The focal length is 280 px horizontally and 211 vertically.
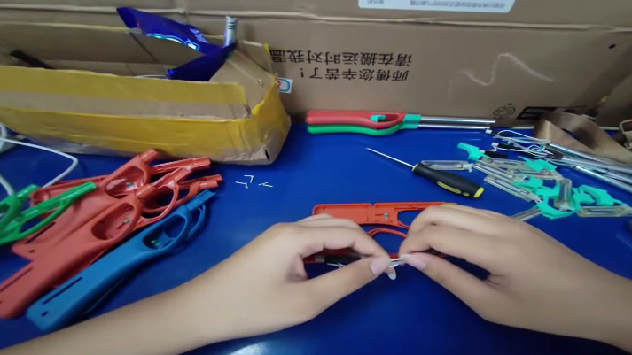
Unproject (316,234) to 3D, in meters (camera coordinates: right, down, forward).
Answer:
(0.002, 0.048, 0.182)

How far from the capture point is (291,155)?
0.363m

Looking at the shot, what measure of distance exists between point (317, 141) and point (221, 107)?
5.92 inches

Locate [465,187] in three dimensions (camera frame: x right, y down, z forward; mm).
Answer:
(163, 14, 288)

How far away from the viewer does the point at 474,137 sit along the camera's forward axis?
0.389m

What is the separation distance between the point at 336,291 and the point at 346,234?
0.146 ft

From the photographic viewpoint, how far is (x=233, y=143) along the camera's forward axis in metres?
0.302

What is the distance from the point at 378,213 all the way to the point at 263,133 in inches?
6.38

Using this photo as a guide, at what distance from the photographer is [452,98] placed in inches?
14.02

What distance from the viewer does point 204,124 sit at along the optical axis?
27.8 cm

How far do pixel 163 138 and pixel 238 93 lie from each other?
12.0cm

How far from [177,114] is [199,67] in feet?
0.186

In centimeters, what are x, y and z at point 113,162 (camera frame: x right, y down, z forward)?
(-24.1, -2.5, 38.3)

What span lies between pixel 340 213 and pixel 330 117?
0.174 m

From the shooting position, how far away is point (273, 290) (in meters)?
0.161

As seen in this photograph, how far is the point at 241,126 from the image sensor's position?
0.278 meters

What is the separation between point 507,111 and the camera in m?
0.370

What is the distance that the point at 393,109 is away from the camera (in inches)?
14.96
